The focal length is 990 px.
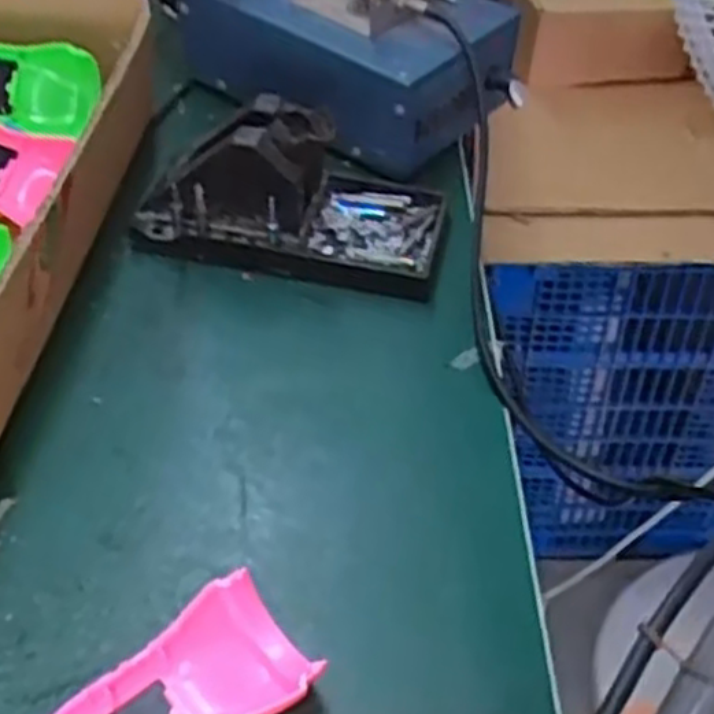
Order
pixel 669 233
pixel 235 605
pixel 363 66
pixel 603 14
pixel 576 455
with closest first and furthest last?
pixel 235 605 < pixel 363 66 < pixel 669 233 < pixel 603 14 < pixel 576 455

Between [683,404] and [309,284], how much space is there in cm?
65.7

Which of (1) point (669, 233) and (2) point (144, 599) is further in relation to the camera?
(1) point (669, 233)

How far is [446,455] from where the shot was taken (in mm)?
446

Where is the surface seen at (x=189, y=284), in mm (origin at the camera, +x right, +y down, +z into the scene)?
(-86, -38, 511)

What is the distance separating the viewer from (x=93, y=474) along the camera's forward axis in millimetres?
423

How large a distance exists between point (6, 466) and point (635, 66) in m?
0.780

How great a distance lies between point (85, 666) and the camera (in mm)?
364

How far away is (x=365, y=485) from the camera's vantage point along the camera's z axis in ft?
1.405

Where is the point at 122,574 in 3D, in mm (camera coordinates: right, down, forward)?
(-92, 85, 390)

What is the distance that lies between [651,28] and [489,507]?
2.281 feet

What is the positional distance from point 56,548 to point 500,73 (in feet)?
1.202

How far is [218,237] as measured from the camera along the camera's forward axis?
20.19 inches

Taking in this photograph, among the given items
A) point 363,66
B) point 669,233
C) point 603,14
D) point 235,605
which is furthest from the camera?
point 603,14

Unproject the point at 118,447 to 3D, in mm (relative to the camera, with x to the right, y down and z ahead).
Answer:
(-104, 40, 434)

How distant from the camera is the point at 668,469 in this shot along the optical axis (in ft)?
3.711

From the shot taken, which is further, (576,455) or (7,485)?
(576,455)

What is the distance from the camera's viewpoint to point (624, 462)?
111.1cm

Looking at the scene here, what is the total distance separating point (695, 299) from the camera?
0.928m

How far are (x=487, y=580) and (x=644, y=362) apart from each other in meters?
0.645

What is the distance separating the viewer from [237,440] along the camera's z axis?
438 mm

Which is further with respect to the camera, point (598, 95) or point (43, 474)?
point (598, 95)

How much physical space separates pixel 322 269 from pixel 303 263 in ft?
0.034
